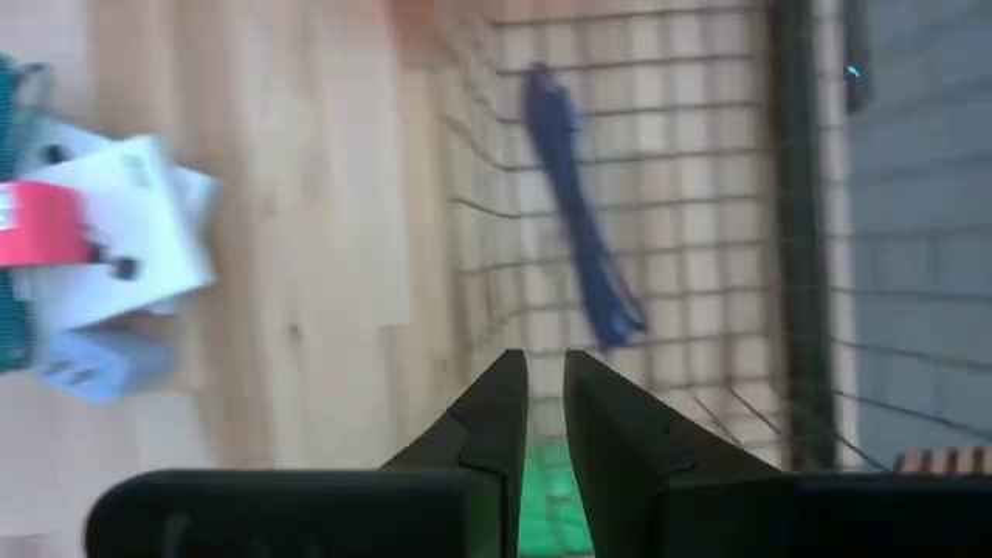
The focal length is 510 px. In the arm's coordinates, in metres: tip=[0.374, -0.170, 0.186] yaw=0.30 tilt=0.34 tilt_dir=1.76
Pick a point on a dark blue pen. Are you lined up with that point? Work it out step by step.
Dark blue pen: pixel (577, 228)
Where the gripper would land: (504, 305)
Offset right in the image ≈ 0.044 m
Offset up in the image ≈ 0.047 m
Image right, in the arm's axes = (cos(yaw), sin(yaw)) = (cos(0.30), sin(0.30)) = (0.955, 0.296)
Image up, in the arm's axes = (-sin(yaw), cos(yaw)) = (-0.296, 0.955)
Move = offset right × image right + offset up × image up = 0.044 × (0.955, 0.296) + 0.047 × (-0.296, 0.955) = (0.028, 0.058) m
Target = tip + move = (0.374, -0.170) + (0.028, 0.058) = (0.402, -0.112) m
Length of the move = √(0.028² + 0.058²) = 0.064 m
Lined up (within 0.02 m)? 0.064 ≥ 0.02, so no
